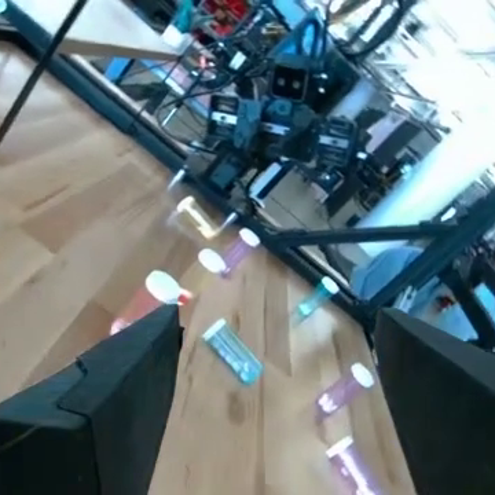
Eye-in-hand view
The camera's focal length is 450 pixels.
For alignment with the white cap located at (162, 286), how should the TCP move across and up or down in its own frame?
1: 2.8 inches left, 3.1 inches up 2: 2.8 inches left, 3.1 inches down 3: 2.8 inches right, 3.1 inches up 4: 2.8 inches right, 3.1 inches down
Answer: 2
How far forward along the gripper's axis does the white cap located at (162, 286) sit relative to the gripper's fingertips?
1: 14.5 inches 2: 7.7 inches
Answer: 2
